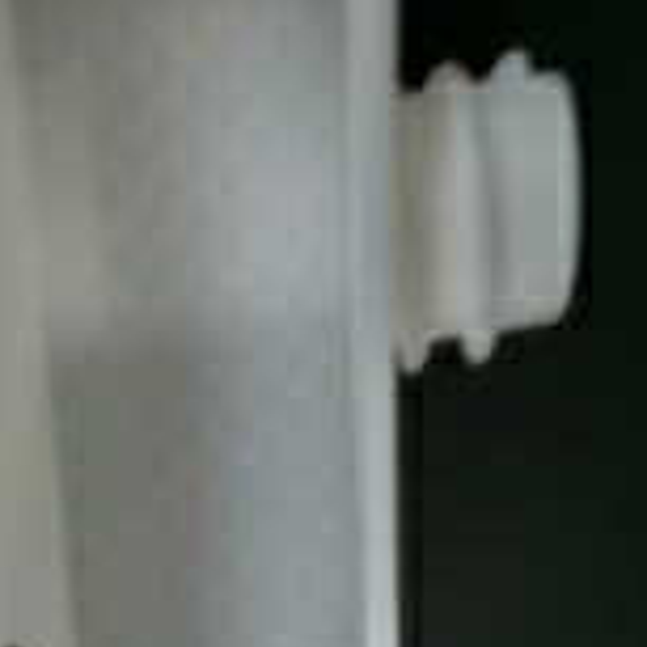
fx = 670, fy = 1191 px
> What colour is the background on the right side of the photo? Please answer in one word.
Black
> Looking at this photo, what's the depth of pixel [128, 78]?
12.1 cm
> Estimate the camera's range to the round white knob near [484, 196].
9.3 cm
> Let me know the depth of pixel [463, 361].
13.2 cm
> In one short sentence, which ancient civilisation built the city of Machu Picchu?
Machu Picchu was built by the Inca civilisation.
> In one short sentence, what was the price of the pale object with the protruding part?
The price of the object cannot be determined from the photo.
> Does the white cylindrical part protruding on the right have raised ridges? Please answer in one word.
Yes
